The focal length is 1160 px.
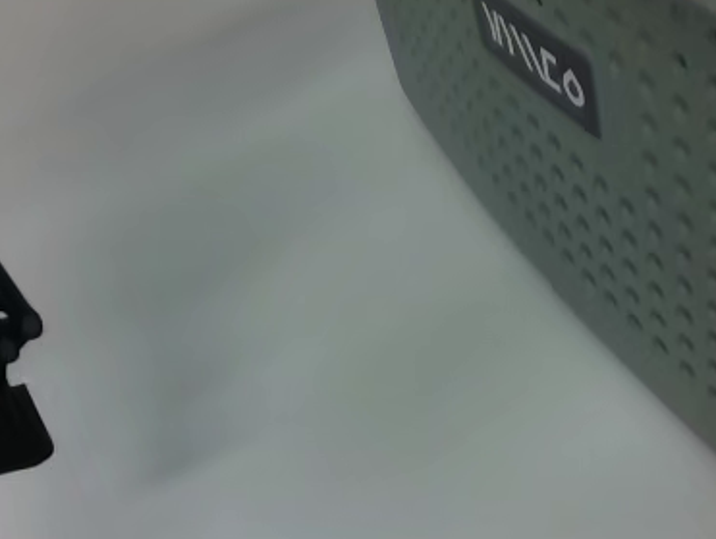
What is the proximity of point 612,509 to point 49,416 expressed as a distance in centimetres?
19.1

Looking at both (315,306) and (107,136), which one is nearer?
(315,306)

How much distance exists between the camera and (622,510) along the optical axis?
31.2 centimetres

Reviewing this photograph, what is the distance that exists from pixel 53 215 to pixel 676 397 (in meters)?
0.26

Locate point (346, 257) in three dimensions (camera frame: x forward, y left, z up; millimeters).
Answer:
(406, 4, 4)

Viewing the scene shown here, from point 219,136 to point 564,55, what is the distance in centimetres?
22.7

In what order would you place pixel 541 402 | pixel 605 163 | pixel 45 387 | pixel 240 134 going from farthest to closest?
pixel 240 134, pixel 45 387, pixel 541 402, pixel 605 163

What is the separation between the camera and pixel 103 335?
41.2 centimetres

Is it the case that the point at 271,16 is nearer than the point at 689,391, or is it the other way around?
the point at 689,391

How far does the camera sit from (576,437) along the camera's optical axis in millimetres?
332

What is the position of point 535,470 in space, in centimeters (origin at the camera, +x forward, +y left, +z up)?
(32.8, -5.0, -5.7)

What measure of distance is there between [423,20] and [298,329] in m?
0.11

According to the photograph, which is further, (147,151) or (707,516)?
(147,151)

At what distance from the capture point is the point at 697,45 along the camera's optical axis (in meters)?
0.22

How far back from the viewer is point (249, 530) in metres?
0.34

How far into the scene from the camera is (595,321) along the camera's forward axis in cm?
34.1

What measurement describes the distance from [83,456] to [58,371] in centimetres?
4.2

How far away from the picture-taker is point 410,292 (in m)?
0.39

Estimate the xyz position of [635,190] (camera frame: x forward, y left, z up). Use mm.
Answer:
(268, -62, 18)

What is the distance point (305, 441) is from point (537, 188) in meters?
0.10

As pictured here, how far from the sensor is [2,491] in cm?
37.4

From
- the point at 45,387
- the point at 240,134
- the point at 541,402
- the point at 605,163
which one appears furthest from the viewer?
the point at 240,134

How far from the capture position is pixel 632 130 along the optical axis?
10.08 inches
